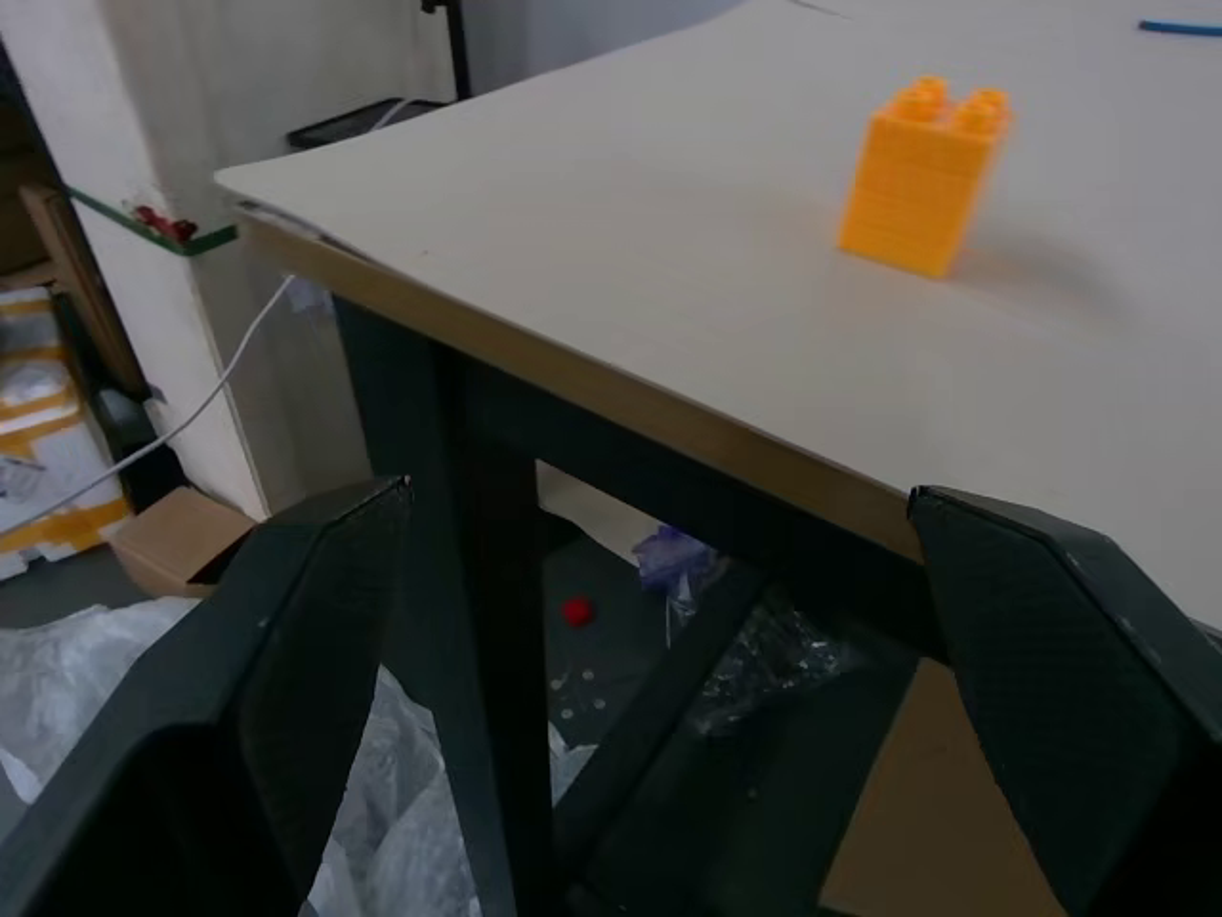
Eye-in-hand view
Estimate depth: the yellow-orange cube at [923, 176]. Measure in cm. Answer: 20.8 cm
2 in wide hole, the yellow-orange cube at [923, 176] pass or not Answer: Yes
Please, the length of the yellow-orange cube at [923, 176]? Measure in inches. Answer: 2.0 in
